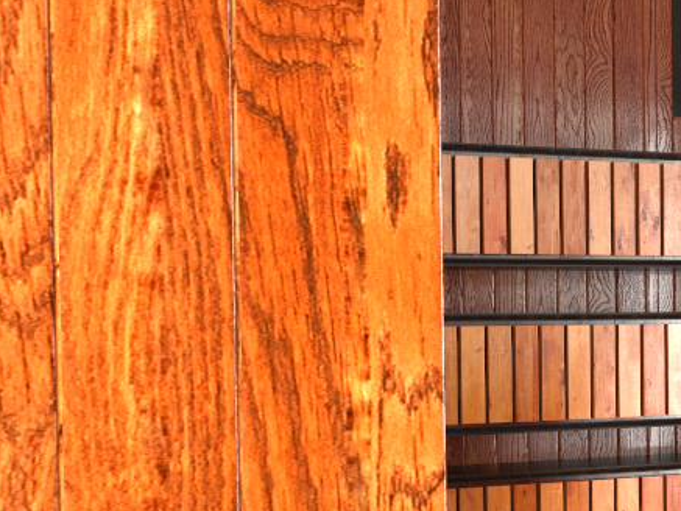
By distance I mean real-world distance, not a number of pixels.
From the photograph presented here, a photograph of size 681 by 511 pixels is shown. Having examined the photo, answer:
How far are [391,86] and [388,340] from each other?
0.18 metres

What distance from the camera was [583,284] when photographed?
4838 millimetres

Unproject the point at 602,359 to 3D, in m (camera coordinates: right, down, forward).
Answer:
(0.86, 0.34, 4.49)

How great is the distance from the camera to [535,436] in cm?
475

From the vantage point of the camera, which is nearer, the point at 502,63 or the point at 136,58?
the point at 136,58

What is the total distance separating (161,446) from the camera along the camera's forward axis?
94 cm

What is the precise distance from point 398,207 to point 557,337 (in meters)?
3.52

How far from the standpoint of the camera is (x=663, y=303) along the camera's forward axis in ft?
16.2

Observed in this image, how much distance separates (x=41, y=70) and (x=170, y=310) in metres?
0.17

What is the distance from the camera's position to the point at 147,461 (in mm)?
939

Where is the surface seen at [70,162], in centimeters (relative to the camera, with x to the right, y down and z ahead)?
(-17, -6, 94)

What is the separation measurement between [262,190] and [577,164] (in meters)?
3.64

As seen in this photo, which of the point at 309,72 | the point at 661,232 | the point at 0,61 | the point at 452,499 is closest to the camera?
the point at 0,61

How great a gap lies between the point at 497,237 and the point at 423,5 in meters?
3.42

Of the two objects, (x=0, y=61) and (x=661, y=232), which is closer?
(x=0, y=61)

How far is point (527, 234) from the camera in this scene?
444 cm

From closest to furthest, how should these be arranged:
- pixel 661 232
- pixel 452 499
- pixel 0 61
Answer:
1. pixel 0 61
2. pixel 452 499
3. pixel 661 232

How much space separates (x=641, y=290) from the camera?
490 cm

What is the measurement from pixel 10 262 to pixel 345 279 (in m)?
0.22

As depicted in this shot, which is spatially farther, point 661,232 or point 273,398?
point 661,232

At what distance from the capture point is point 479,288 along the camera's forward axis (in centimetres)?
472

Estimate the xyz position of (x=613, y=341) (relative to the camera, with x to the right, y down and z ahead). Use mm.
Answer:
(900, 283, 4507)

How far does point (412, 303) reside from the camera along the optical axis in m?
1.00
